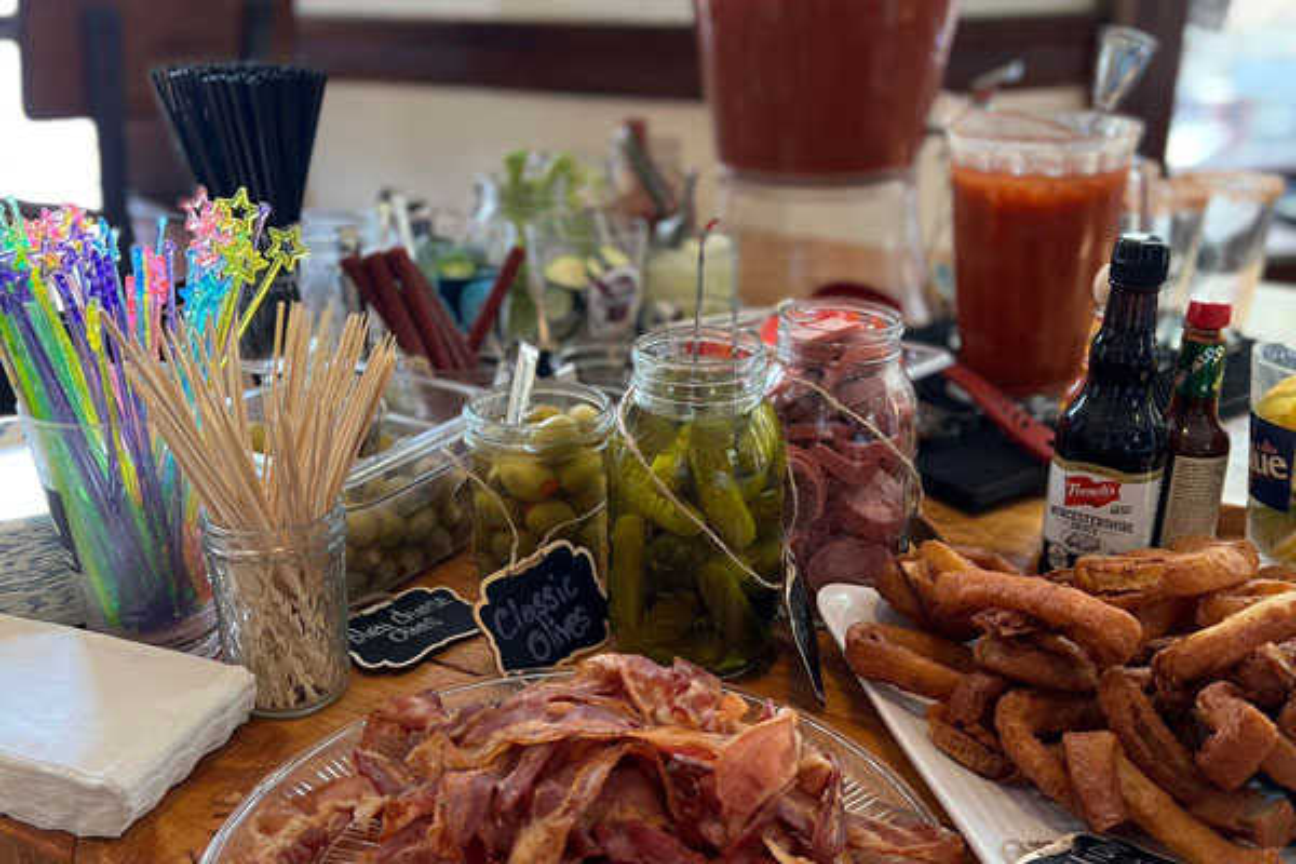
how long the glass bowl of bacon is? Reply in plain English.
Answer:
Best guess, 28.0 cm.
